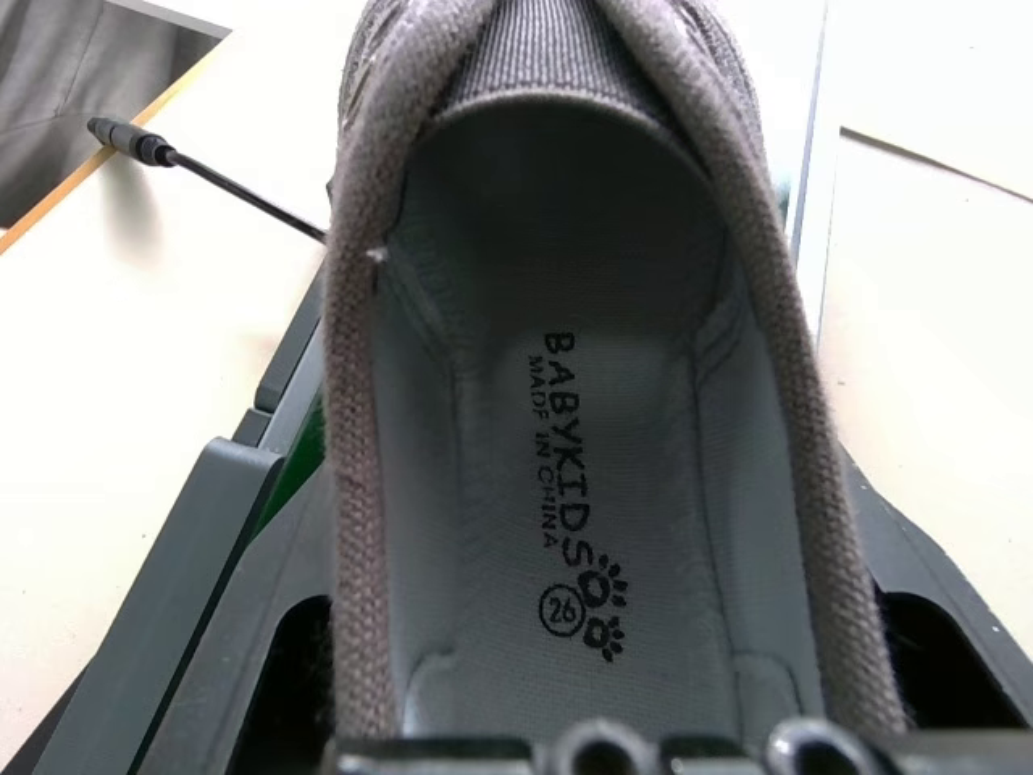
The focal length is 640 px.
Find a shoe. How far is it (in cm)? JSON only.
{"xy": [593, 520], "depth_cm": 10.0}
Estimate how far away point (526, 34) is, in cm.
6.5
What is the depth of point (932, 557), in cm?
7.0
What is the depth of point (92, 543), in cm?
14.5
